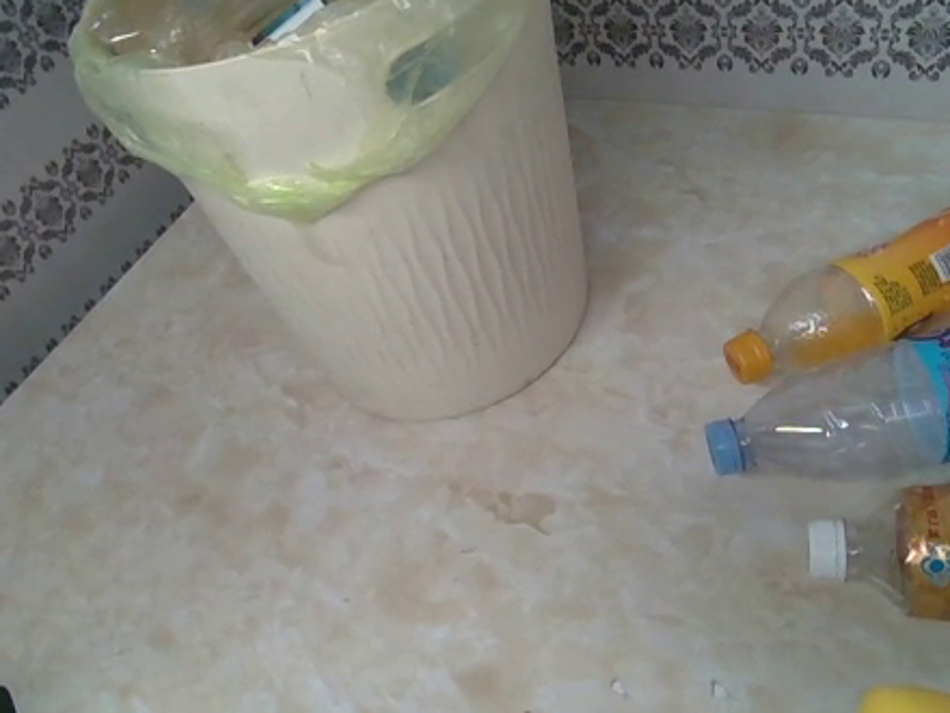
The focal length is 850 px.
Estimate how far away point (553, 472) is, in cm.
55.2
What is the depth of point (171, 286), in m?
0.816
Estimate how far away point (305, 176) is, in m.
0.426
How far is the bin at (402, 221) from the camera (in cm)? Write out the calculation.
True size ≈ 23.1 cm
Opposite edges: (170, 169), (566, 136)
Size in pixels = sqrt((566 - 170)^2 + (169 - 136)^2) = 397 px
Distance = focal length * true size / size in pixels = 850 * 23.1 / 397 = 49.5 cm
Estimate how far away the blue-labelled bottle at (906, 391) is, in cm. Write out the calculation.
True size ≈ 6.6 cm
Opposite edges: (896, 345), (922, 466)
Size in pixels = sqrt((922 - 896)^2 + (466 - 345)^2) = 124 px
Distance = focal length * true size / size in pixels = 850 * 6.6 / 124 = 45.2 cm
